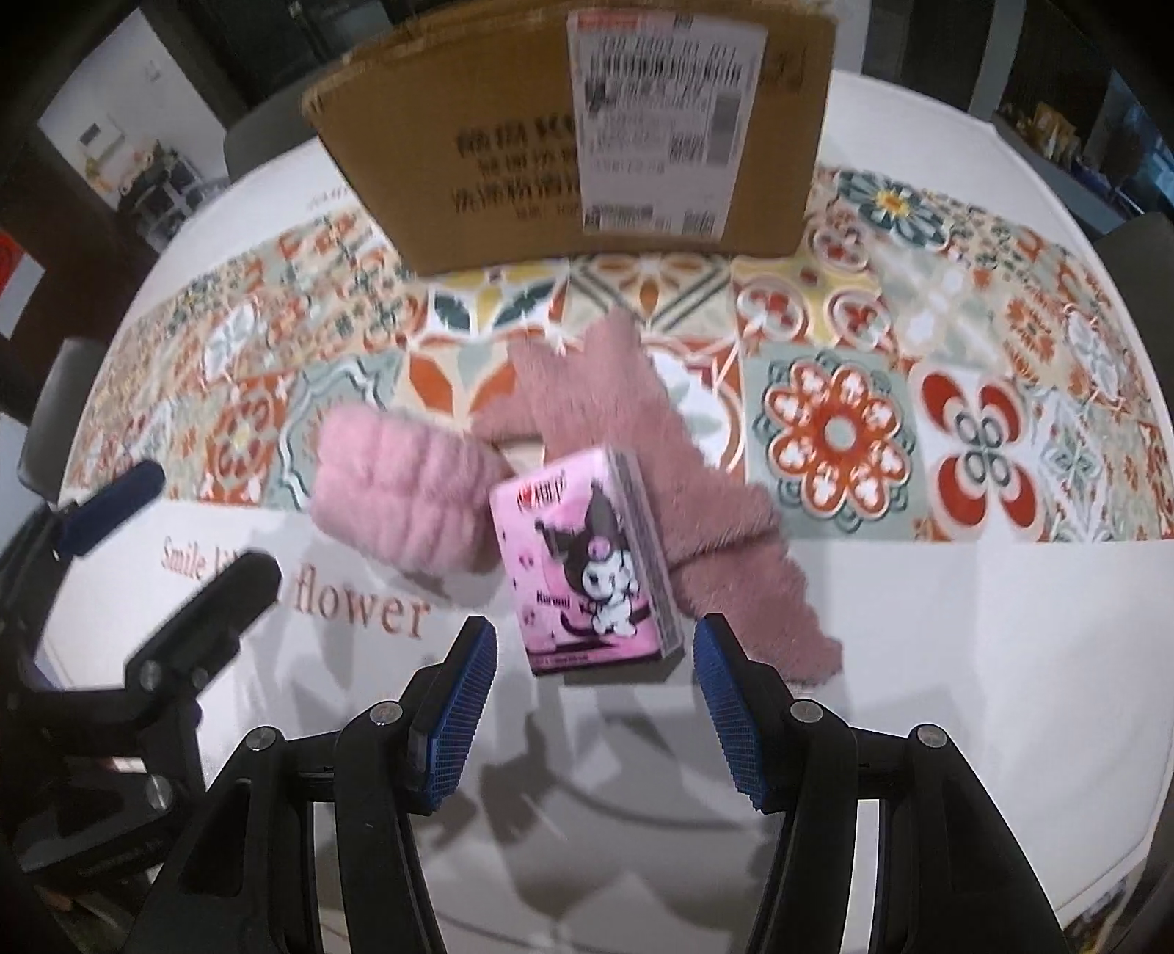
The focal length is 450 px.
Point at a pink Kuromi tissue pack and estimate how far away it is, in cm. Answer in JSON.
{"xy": [577, 534], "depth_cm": 14.2}
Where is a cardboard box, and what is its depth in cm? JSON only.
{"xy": [425, 164], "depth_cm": 15.9}
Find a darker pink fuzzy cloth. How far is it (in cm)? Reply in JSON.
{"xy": [727, 558], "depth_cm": 16.2}
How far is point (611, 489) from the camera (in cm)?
13.9
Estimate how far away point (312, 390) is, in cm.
24.0
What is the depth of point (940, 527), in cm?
16.2
